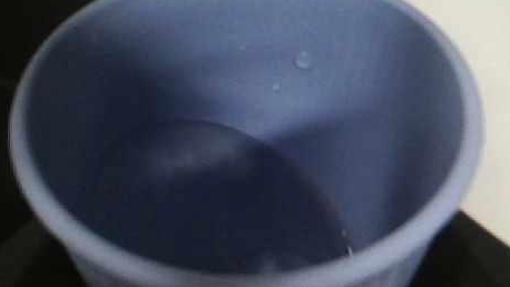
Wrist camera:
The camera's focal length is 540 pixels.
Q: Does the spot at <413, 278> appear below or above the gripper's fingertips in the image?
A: below
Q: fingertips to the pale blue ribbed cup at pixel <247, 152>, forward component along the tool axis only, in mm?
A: 31 mm
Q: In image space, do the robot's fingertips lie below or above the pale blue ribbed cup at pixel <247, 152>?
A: below
